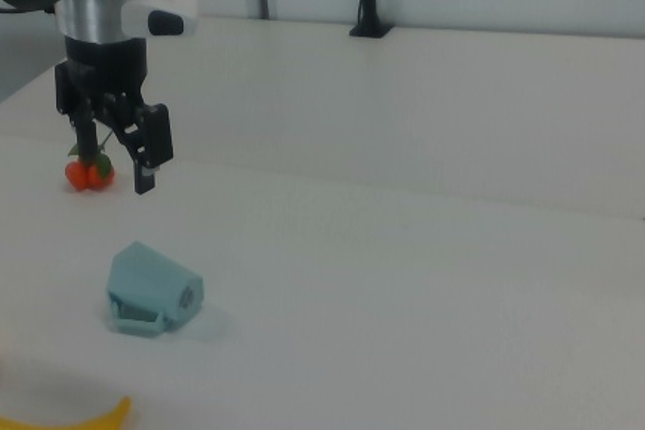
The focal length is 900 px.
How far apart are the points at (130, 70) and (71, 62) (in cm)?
5.6
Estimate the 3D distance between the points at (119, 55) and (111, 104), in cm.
6.3
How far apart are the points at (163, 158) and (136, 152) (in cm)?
2.7
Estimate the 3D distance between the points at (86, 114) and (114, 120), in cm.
5.4
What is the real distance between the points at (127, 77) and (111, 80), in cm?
1.6
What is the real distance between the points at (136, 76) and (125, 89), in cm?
1.7
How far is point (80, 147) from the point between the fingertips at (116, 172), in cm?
4.8
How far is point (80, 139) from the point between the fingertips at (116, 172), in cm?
5.1
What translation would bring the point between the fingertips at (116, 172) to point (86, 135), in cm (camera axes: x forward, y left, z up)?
0.6, 3.2, 3.9
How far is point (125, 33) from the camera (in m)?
0.798
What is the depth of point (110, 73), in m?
0.822
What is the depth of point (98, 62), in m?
0.816
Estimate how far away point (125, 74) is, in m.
0.829
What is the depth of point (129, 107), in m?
0.848
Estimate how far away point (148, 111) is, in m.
0.834
